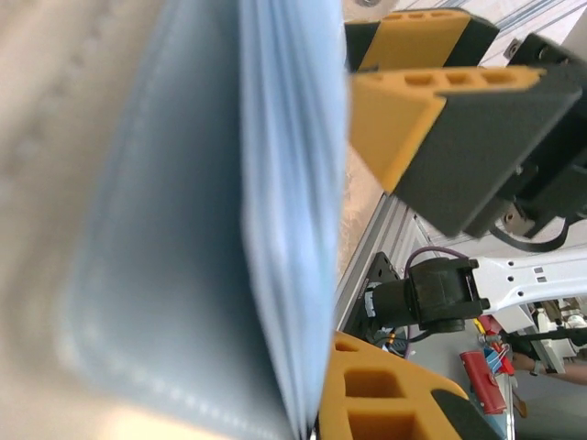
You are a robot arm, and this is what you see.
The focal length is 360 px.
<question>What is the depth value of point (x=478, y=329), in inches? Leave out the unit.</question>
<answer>31.8</answer>
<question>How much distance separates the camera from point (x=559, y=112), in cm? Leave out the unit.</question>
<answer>10.1</answer>
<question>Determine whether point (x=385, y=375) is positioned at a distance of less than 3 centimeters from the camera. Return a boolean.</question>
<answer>false</answer>
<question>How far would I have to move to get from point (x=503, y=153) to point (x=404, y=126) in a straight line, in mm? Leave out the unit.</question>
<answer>32</answer>
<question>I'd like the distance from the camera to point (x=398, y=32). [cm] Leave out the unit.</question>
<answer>17.3</answer>
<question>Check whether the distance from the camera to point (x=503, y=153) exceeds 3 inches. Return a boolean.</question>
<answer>true</answer>
